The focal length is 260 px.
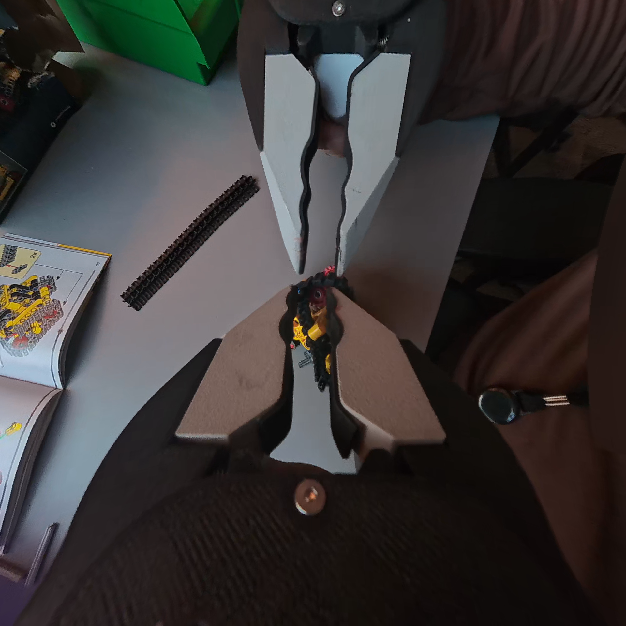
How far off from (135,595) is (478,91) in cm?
34.0

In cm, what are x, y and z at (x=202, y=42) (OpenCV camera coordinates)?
(-9.2, -22.3, 21.7)

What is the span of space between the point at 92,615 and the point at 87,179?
325mm

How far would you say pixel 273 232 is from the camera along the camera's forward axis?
239mm

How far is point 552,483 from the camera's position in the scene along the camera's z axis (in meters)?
0.200

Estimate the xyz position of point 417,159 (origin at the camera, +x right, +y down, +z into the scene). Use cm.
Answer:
(9.9, -14.6, 24.9)

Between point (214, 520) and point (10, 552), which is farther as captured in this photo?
point (10, 552)

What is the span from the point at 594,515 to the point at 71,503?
14.84 inches

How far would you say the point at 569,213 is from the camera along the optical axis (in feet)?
0.937

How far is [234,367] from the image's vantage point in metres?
0.083

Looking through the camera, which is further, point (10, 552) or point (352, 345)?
point (10, 552)

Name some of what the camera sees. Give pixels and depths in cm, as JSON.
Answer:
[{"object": "green box", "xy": [152, 30], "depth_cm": 22.4}, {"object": "model", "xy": [316, 333], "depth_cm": 14.9}]

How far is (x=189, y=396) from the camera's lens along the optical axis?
0.074 meters

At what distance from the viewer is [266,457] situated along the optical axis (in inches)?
8.10

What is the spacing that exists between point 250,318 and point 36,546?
0.879 feet

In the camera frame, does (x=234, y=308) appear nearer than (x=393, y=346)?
No

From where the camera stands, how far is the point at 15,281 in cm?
22.0

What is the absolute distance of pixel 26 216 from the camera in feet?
0.791
